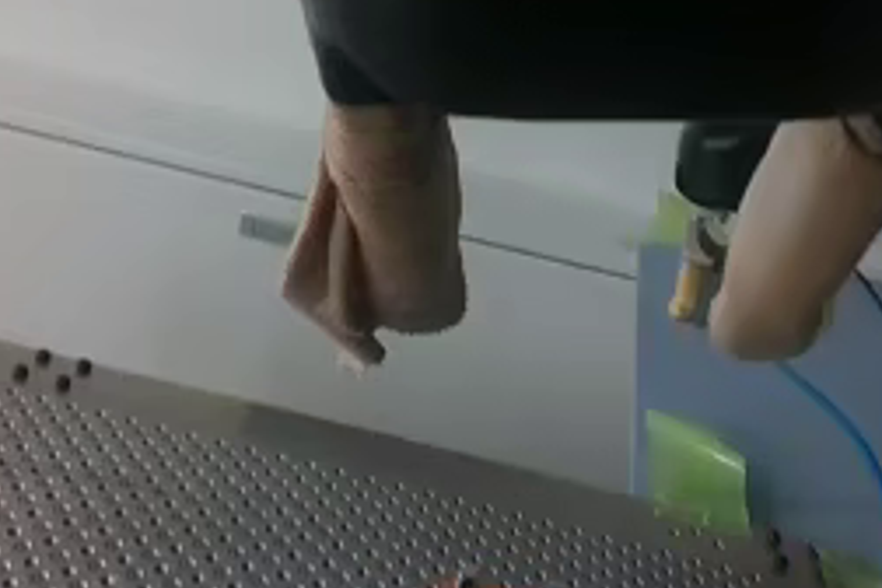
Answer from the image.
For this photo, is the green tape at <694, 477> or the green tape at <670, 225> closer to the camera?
the green tape at <694, 477>
